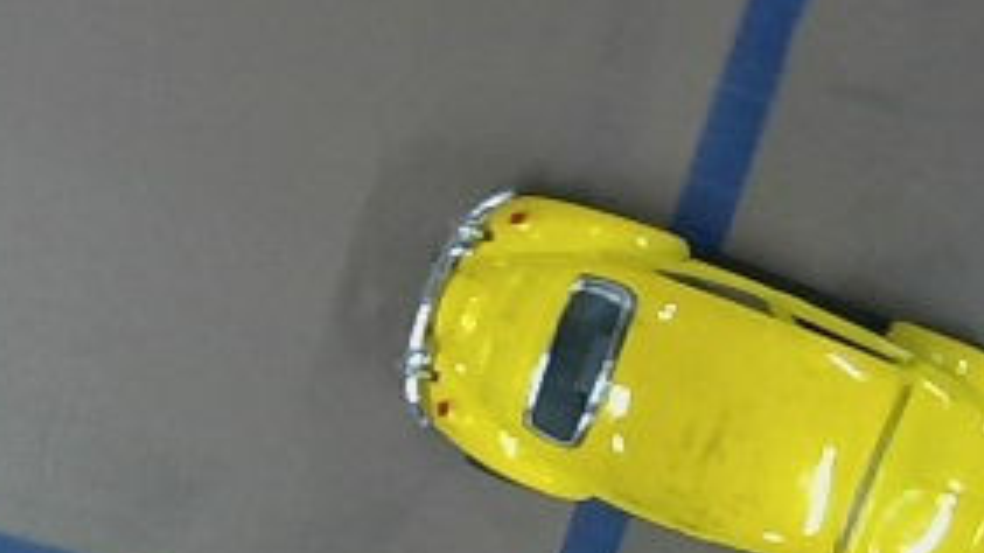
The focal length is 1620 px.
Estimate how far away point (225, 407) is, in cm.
27.5
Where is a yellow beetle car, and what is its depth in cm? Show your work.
Pixel: (590, 358)
Edge pixels: (683, 529), (772, 290)
Size in pixels = √((772 − 683)² + (529 − 290)²) = 255 px
Physical size ≈ 4.0 cm
Depth = focal length × physical size / size in pixels = 1620 × 4.0 / 255 = 25.4 cm
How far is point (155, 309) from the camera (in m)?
0.271
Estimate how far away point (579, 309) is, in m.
0.249
